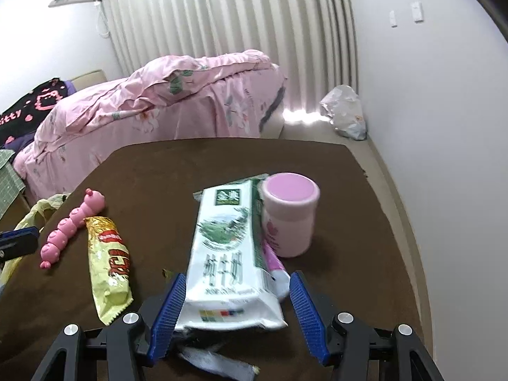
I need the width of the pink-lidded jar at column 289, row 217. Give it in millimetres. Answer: Somewhere near 47 mm.
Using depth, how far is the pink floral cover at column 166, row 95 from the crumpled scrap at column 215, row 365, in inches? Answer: It's about 20.7 in.
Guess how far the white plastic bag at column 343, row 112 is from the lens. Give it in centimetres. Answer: The white plastic bag at column 343, row 112 sits about 137.7 cm away.
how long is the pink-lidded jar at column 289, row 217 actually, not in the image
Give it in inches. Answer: I'd say 3.2 in.
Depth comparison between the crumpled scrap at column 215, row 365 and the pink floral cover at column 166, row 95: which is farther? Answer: The pink floral cover is further away.
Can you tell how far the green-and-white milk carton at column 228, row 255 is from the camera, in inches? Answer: Estimated at 6.4 in.
